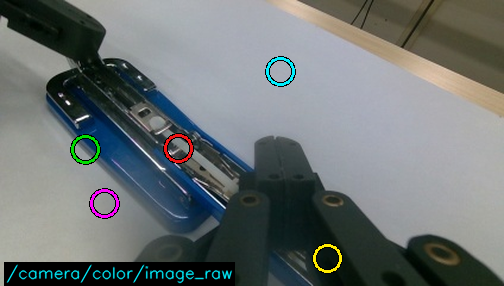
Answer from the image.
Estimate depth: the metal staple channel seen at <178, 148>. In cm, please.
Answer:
12.1
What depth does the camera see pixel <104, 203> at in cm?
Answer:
13.0
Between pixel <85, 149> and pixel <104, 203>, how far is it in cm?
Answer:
3.9
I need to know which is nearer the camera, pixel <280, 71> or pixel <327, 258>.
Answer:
pixel <327, 258>
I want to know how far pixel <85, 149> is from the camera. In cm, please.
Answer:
14.9
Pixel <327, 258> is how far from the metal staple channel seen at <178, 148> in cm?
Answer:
8.4
